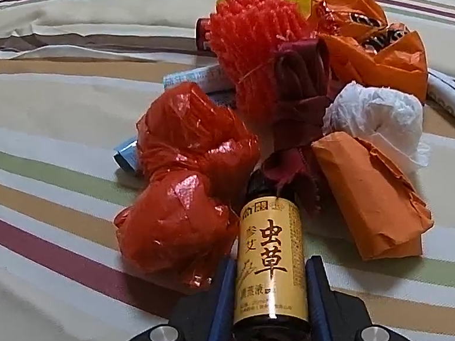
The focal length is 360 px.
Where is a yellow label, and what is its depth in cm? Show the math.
Position in the image: (271, 268)
Edges: (237, 259), (303, 257)
Apparent span = sqrt((303 - 237)^2 + (259 - 257)^2) = 66 px
Actual span ≈ 2.0 cm
Depth = focal length * actual span / apparent span = 360 * 2.0 / 66 = 10.9 cm
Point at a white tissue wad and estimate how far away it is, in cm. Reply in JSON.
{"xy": [374, 114], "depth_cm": 14.8}
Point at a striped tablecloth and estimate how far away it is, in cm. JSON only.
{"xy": [36, 81], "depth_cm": 22.4}
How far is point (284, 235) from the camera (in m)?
0.11
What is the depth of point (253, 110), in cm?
17.1
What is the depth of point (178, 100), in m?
0.14
